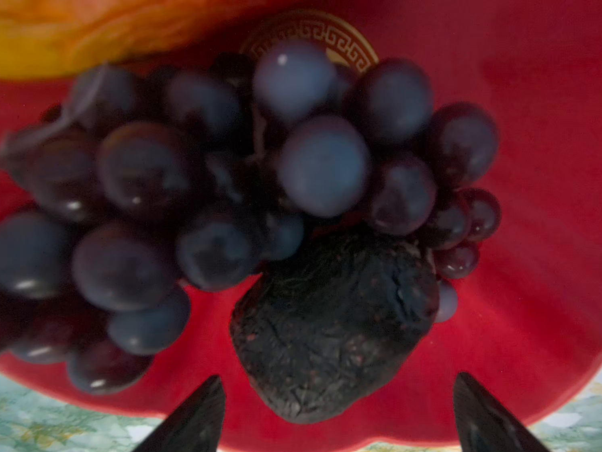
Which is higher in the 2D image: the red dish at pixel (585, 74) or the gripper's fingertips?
In the 2D image, the red dish at pixel (585, 74) appears higher than the gripper's fingertips.
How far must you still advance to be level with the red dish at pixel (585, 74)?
Looking down the gripper's axis, the fingertips are behind the red dish by 1.3 inches.
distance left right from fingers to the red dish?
With respect to the gripper tips, the lateral displacement of the red dish is 3.0 inches right.
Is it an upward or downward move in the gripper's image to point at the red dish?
Seen from the hand camera, aiming at the red dish calls for a shift up.
